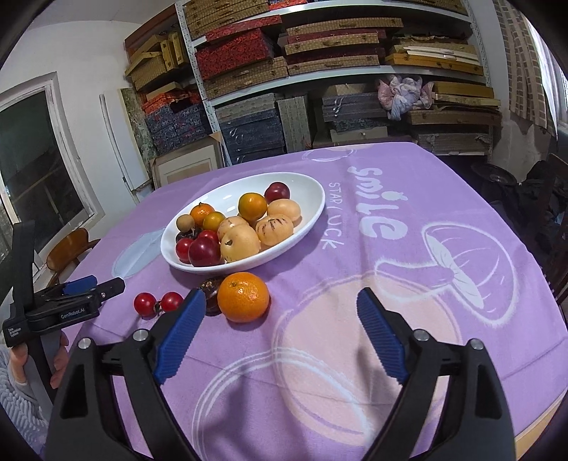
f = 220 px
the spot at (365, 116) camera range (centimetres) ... 105.0
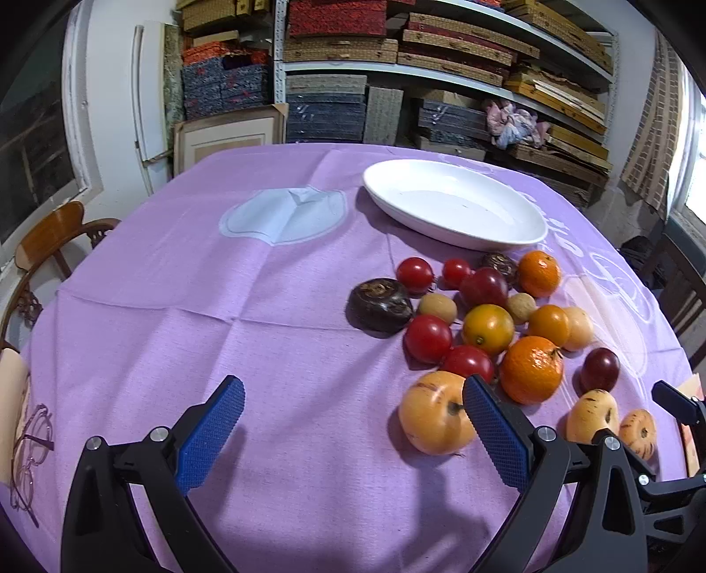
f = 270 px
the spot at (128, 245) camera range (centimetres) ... 27.0
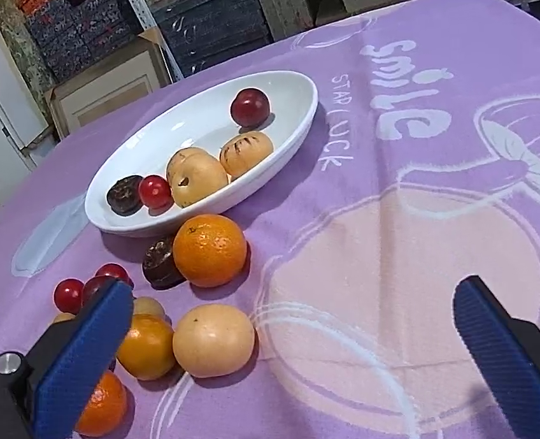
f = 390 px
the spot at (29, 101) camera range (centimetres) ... 145.2
